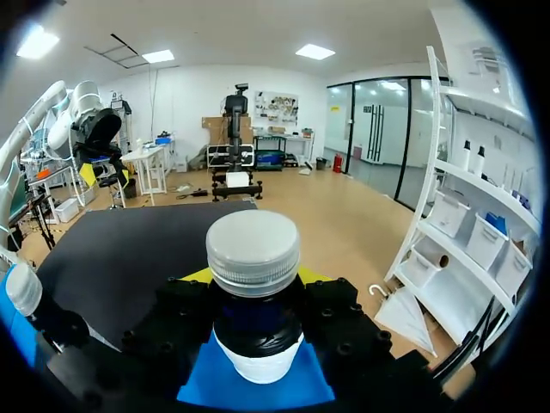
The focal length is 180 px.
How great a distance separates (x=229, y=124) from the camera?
2285 mm

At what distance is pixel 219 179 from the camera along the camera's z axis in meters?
2.777

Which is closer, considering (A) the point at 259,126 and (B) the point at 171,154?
(B) the point at 171,154

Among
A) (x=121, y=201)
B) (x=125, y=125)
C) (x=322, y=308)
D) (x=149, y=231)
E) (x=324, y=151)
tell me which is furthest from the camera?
(x=324, y=151)

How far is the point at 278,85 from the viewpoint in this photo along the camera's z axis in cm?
380.7

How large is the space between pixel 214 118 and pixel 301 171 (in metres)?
2.210

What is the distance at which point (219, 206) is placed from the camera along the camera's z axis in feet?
1.887

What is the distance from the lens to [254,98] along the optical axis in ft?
12.522

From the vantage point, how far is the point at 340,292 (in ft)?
0.246

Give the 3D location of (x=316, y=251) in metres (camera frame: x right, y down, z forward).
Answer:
(0.476, 0.462, 1.576)

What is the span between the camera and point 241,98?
212.0cm

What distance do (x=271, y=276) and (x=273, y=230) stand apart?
0.075 ft

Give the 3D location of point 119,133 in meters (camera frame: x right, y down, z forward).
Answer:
(-3.188, -1.486, 2.856)

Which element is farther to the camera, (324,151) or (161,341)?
(324,151)

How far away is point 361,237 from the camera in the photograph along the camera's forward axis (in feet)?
5.757

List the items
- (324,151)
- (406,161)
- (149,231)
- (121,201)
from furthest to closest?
(324,151) > (406,161) > (121,201) > (149,231)

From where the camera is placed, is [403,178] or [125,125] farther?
[125,125]

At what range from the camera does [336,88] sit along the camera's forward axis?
3.812 metres

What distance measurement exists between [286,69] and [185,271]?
4.827 meters

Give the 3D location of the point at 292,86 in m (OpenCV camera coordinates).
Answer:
(0.704, -2.884, 3.885)

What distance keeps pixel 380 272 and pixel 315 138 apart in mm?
4092

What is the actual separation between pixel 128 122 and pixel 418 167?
19.267 ft

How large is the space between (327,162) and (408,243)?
3.850m
